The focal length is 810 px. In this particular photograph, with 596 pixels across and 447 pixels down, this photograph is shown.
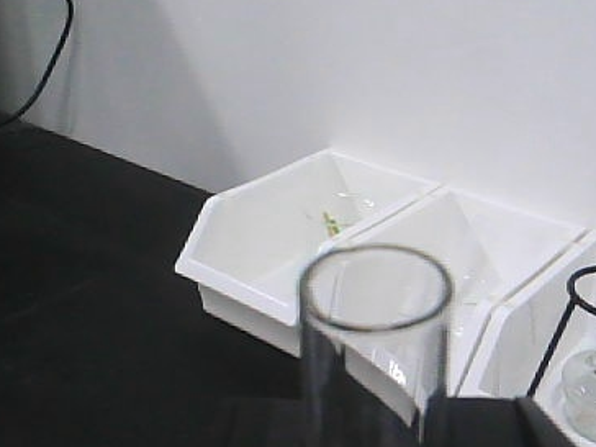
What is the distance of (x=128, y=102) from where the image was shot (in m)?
1.14

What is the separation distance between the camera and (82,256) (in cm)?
93.9

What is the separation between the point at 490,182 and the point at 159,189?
492mm

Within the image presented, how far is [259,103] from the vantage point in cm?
97.5

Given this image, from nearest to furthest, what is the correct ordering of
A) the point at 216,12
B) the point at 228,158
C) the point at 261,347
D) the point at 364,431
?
1. the point at 364,431
2. the point at 261,347
3. the point at 216,12
4. the point at 228,158

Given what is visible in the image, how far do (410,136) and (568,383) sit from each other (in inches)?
12.62

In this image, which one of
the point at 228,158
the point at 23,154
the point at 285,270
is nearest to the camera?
the point at 285,270

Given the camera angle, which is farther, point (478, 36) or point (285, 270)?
point (285, 270)

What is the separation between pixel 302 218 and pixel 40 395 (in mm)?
325

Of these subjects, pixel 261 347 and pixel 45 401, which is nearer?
pixel 45 401

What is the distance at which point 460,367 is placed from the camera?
61.4 cm

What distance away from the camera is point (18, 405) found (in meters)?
0.70

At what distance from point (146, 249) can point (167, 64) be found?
0.26 meters

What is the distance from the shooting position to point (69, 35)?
1.17 metres

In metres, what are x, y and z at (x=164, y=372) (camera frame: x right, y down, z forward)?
(-0.119, 0.135, 0.741)

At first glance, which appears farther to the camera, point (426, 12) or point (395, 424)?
point (426, 12)

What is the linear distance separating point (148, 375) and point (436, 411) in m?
0.66

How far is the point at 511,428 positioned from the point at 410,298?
24 millimetres

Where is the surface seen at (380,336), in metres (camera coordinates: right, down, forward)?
(0.009, 0.013, 0.091)

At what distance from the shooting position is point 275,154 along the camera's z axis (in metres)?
0.99

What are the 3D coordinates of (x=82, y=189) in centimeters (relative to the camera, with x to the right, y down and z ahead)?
(-28.5, -4.6, 111.4)

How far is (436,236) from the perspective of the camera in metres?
0.81

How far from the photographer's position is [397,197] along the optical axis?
2.831ft
